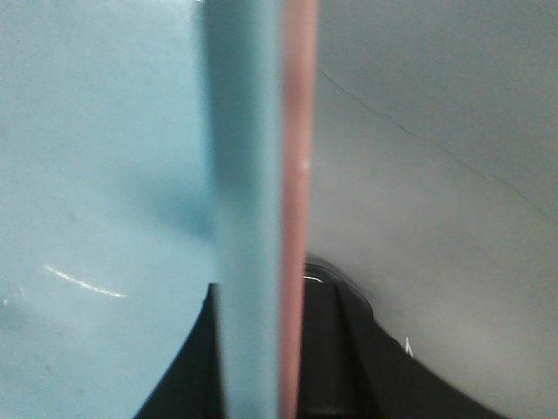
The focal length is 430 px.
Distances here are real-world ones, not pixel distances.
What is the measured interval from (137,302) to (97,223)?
0.147 feet

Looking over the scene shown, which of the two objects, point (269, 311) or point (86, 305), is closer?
point (269, 311)

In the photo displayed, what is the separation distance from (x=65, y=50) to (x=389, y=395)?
170 mm

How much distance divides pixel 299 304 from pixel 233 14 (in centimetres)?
6.2

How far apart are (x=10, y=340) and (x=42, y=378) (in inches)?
1.02

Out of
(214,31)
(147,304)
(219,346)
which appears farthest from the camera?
(147,304)

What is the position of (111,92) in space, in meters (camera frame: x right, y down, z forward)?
(-0.067, -0.041, 0.173)

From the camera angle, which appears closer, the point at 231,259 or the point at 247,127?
the point at 247,127

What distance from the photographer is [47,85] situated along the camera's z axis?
6.94 inches

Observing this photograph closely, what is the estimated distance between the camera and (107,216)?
19.3 cm

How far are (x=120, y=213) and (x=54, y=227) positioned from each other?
33 mm

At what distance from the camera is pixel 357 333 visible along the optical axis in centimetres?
8.8

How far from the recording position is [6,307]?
0.218 metres

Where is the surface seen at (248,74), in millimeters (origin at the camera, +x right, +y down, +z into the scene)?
(-7, -28, 98)

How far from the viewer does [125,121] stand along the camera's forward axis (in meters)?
0.176

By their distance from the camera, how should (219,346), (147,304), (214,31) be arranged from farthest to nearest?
(147,304) > (214,31) > (219,346)

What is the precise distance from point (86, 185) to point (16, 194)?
0.035m

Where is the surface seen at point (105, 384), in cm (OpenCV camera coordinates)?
(-8.7, 9.4, 21.7)

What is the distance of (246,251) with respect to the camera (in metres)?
0.131

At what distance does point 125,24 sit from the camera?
0.170 metres

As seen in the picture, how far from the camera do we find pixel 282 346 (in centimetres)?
8.4

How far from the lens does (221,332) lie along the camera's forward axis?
9.0cm

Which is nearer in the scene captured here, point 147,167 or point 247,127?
point 247,127
